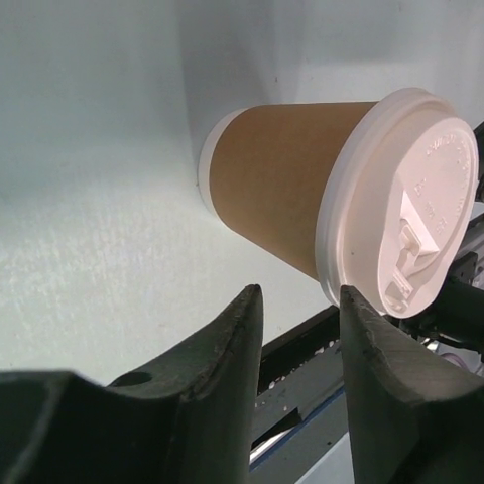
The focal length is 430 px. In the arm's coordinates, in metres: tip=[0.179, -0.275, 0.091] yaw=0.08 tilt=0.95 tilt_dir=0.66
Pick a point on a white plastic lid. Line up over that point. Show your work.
White plastic lid: at (398, 196)
Where the gripper would land: (159, 234)
Offset right in the picture ≈ 0.025 m
Offset up in the picture ≈ 0.034 m
Picture right, in the arm's axes = (cos(yaw), sin(yaw)) = (cos(0.08), sin(0.08)) = (0.997, 0.080)
Picture up, in the arm's axes = (-sin(yaw), cos(yaw)) = (-0.080, 0.997)
Move = offset right × picture right + offset up × picture up = 0.025 × (0.997, 0.080) + 0.034 × (-0.080, 0.997) = (0.022, 0.036) m
New position = tip + move = (0.179, -0.275) + (0.022, 0.036) = (0.201, -0.239) m
Length of the move = √(0.022² + 0.036²) = 0.042 m
Already lined up (within 0.02 m)? 0.042 ≥ 0.02, so no
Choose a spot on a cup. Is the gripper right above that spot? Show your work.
Cup: at (339, 180)
Where the gripper would land: (159, 234)
Offset right in the picture ≈ 0.010 m
Offset up in the picture ≈ 0.039 m
Picture right, in the arm's axes = (cos(yaw), sin(yaw)) = (cos(0.08), sin(0.08)) = (0.997, 0.080)
Picture up, in the arm's axes = (-sin(yaw), cos(yaw)) = (-0.080, 0.997)
Move = offset right × picture right + offset up × picture up = 0.010 × (0.997, 0.080) + 0.039 × (-0.080, 0.997) = (0.007, 0.040) m
New position = tip + move = (0.179, -0.275) + (0.007, 0.040) = (0.186, -0.235) m
Length of the move = √(0.007² + 0.040²) = 0.041 m
Lined up (within 0.02 m)? 0.041 ≥ 0.02, so no
